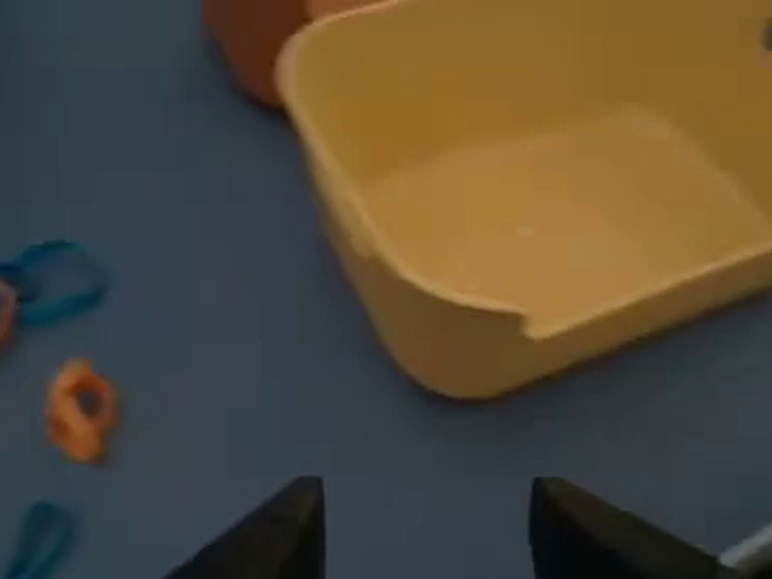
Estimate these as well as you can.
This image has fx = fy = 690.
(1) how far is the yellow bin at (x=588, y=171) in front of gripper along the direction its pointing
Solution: roughly 24 cm
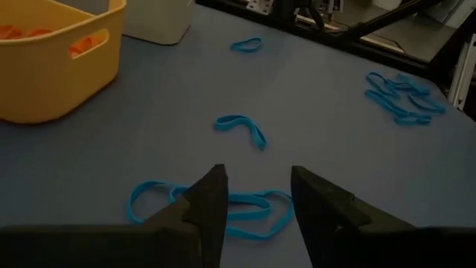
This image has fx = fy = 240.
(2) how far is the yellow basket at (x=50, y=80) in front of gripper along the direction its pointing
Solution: roughly 8 cm
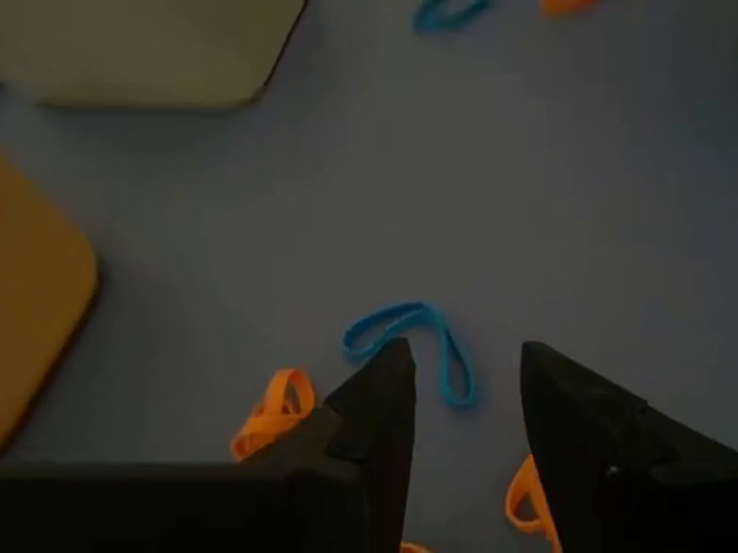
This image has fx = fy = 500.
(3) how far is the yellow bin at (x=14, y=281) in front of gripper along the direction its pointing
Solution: roughly 8 cm
